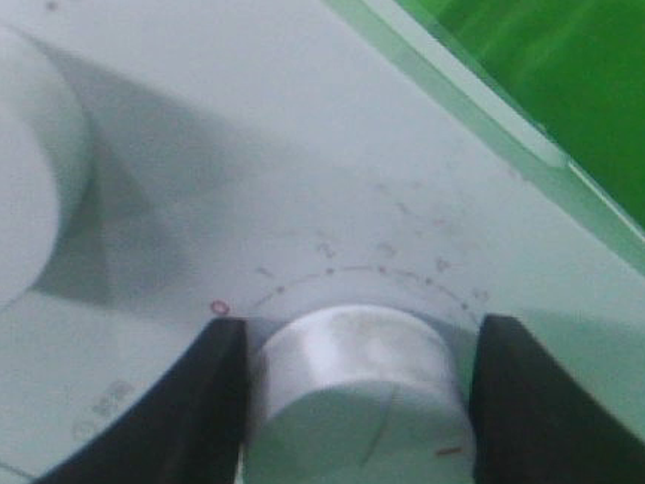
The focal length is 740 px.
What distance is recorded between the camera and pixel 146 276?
110mm

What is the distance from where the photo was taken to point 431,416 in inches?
4.15

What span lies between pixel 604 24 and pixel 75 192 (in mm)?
291

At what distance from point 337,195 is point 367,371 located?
0.081ft

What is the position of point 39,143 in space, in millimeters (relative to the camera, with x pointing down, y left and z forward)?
(-11, 31, 84)

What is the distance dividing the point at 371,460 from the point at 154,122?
56 millimetres

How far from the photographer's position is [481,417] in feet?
0.36

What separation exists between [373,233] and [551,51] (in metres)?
0.27

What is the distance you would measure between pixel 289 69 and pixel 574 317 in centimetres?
6.0

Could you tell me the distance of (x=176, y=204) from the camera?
0.10 m

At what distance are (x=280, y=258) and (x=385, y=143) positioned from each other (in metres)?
0.02

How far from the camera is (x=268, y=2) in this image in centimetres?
9.2

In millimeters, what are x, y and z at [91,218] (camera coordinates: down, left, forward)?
(-3, 32, 106)

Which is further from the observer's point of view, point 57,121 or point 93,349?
point 93,349

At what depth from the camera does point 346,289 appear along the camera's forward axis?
11.3 centimetres

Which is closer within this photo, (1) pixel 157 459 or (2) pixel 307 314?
(1) pixel 157 459

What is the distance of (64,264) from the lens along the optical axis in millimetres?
109

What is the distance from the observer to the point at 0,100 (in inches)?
3.24

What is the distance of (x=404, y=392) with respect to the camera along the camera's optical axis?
4.07 inches

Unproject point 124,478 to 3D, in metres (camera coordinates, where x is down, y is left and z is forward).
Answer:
(0.023, 0.019, 0.075)

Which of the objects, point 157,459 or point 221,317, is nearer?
point 157,459
